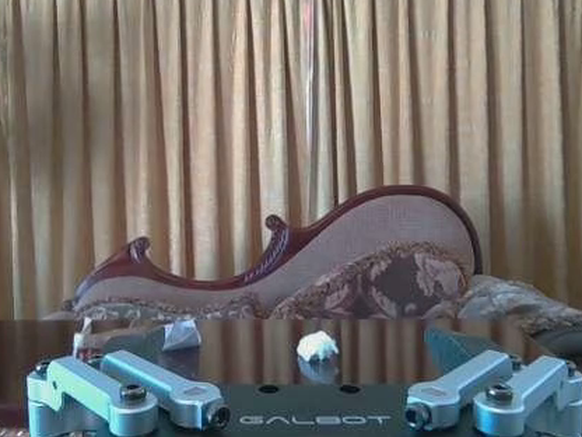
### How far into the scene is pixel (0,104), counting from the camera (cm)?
283.1

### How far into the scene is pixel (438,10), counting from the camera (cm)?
274.4

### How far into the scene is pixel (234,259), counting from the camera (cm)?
280.7

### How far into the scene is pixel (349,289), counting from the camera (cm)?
195.6

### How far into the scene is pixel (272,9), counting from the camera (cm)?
274.5

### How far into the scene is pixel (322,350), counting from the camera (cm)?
77.7

